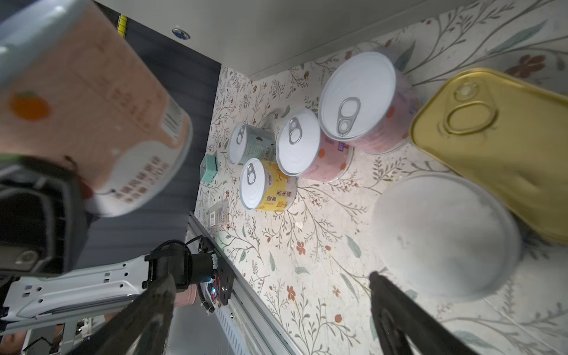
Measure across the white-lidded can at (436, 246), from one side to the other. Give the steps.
Actual span ≈ 6.2 cm
Edge pixels: (409, 284), (481, 187)
Span in pixels = √((481 - 409)² + (284 - 187)²) = 121 px
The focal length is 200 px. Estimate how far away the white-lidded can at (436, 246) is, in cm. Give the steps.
Distance from the camera = focal length · actual span / span in pixels = 200 · 6.2 / 121 = 10.2 cm
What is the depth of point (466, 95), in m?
0.127
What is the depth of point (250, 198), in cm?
30.6
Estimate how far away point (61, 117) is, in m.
0.069
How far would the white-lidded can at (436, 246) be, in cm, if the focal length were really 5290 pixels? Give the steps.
Distance from the camera = focal length · actual span / span in pixels = 5290 · 6.2 / 121 = 271.1 cm
